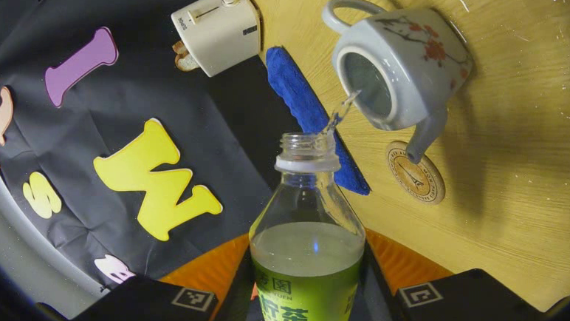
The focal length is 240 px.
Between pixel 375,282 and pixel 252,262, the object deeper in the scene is pixel 252,262.
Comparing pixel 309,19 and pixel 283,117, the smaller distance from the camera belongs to pixel 309,19.
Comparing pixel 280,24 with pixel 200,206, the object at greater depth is pixel 200,206.
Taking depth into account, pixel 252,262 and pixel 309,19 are 10.9in apart.
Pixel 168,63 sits 18.8in from the camera.
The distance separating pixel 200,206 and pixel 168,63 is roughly 16.2in.
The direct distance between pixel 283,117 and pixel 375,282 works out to 19.5in.
